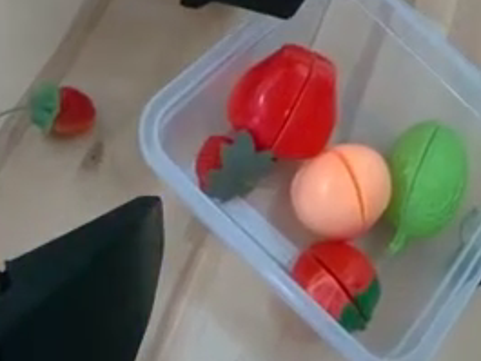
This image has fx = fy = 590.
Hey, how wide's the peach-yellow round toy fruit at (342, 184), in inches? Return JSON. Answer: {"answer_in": 2.0}
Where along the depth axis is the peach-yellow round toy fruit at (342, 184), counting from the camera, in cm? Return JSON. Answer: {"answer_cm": 29.1}
